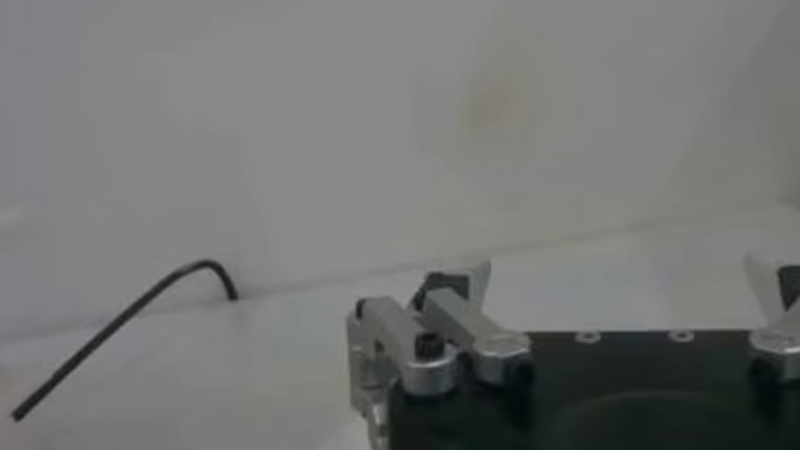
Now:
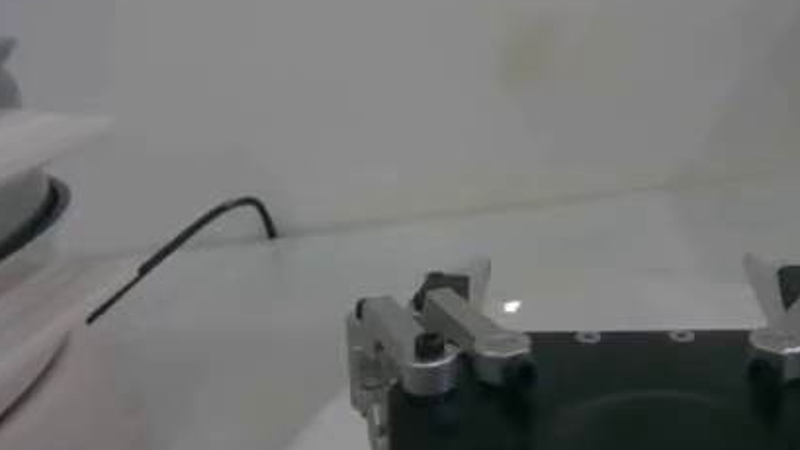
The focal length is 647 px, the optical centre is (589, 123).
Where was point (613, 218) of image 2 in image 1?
[580, 264]
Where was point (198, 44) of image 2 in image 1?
[150, 105]
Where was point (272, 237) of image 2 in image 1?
[233, 299]
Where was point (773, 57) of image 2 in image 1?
[735, 94]
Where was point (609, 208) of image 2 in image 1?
[576, 254]
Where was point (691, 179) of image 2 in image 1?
[659, 219]
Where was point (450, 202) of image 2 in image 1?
[415, 254]
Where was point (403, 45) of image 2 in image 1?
[361, 98]
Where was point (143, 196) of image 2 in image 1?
[96, 263]
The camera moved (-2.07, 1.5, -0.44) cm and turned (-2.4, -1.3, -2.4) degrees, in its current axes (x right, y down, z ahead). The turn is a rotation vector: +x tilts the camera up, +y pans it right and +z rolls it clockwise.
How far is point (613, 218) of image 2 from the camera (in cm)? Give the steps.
Same point in image 1: (580, 264)
Lens distortion: small
With the camera's turn undone = (580, 264) rotated by (2.4, 1.3, 2.4) degrees = (589, 236)
Disparity in x = 589 − 613 = -24 px
Pixels from centre = 589 − 589 = 0 px
Depth = (focal length × move right − pixels from centre × move ahead) ÷ disparity = (647 × (-2.07) − 0 × (-0.44)) ÷ (-24) = (-1339.29 − 0) ÷ (-24) = -1339.29 ÷ (-24) = 55.8 cm
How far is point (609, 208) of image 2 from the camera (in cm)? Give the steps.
Same point in image 1: (576, 254)
Lens distortion: small
With the camera's turn undone = (576, 254) rotated by (2.4, 1.3, 2.4) degrees = (586, 226)
Disparity in x = 586 − 609 = -23 px
Pixels from centre = 586 − 589 = -3 px
Depth = (focal length × move right − pixels from centre × move ahead) ÷ disparity = (647 × (-2.07) − (-3) × (-0.44)) ÷ (-23) = (-1339.29 − 1.32) ÷ (-23) = -1340.61 ÷ (-23) = 58.3 cm
